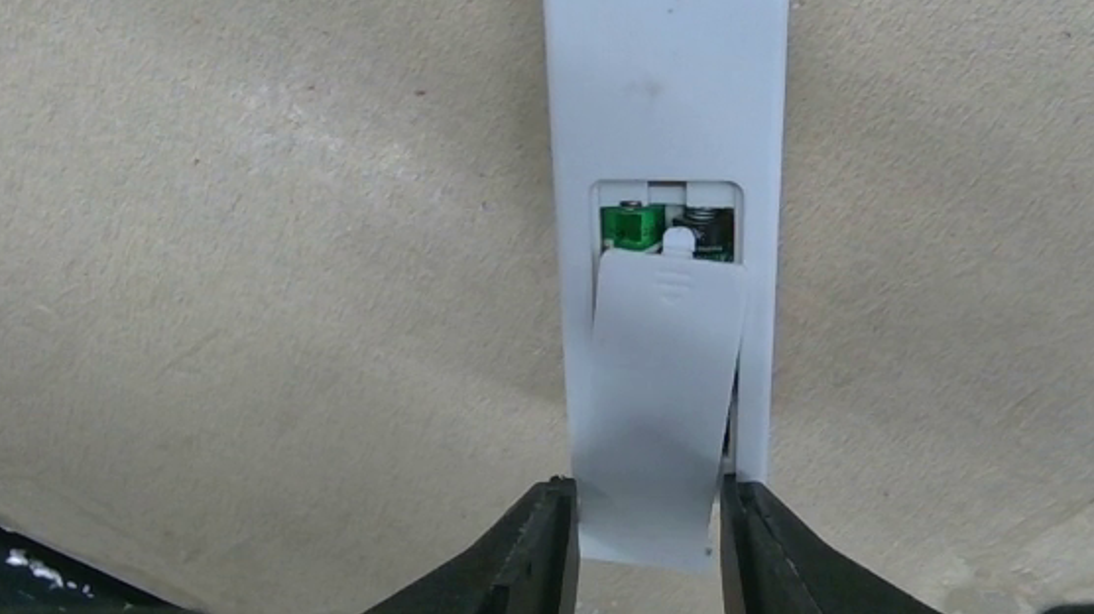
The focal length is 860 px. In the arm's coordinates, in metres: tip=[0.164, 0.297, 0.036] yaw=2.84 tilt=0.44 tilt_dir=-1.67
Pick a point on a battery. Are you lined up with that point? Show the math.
Battery: pixel (630, 223)
Going straight down, the gripper lands at: (651, 478)
Gap right in the image ~ -0.004 m
Gap up in the image ~ 0.045 m
Image right, in the arm's axes = (cos(yaw), sin(yaw)) = (cos(2.84), sin(2.84)) = (-0.955, 0.297)
Image up, in the arm's axes = (-sin(yaw), cos(yaw)) = (-0.297, -0.955)
Move = gap right * image right + gap up * image up = -0.004 * (-0.955, 0.297) + 0.045 * (-0.297, -0.955) = (-0.010, -0.044) m
Goal = tip + move = (0.164, 0.297) + (-0.010, -0.044) = (0.154, 0.253) m
Length of the move = sqrt((-0.010)**2 + (-0.044)**2) = 0.045 m
Lined up (within 0.02 m)? 0.045 >= 0.02, so no
